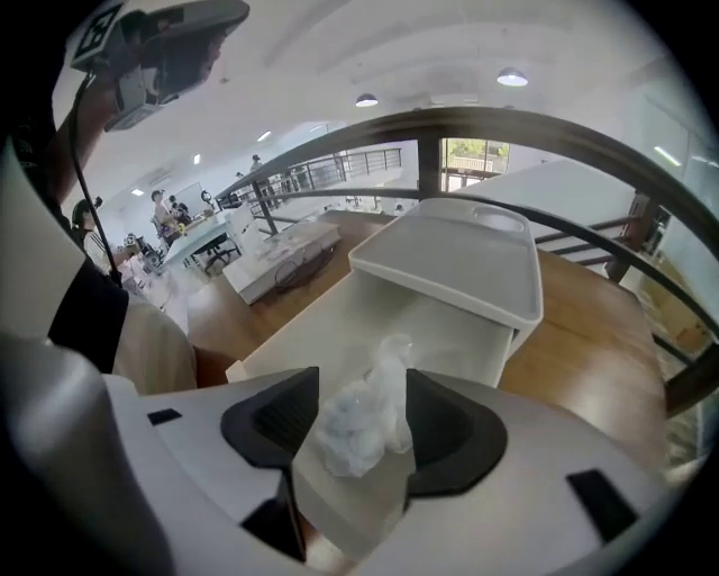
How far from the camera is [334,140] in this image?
0.518 metres

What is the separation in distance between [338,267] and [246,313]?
0.205m

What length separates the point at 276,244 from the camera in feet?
1.318

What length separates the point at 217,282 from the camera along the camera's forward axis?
0.409 m

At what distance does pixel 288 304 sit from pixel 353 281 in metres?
0.159

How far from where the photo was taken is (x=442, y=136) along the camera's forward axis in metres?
0.333

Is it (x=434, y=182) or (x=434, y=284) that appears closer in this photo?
(x=434, y=284)

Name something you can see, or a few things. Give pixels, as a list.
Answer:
- crumpled clear plastic bag (361, 419)

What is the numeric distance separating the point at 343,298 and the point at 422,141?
491 mm

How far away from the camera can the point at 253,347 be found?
22.9 cm

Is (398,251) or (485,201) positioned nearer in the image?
(398,251)

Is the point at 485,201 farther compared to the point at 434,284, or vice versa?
the point at 485,201

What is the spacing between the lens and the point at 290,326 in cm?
15.6

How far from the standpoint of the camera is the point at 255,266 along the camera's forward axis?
1.116 ft

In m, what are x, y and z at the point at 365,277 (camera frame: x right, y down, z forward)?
(0.005, -0.010, 0.201)

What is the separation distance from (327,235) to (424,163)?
1.155 ft

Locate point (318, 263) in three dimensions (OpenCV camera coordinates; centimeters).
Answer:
(-9.5, -4.9, 36.5)

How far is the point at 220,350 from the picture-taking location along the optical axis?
23.0 centimetres
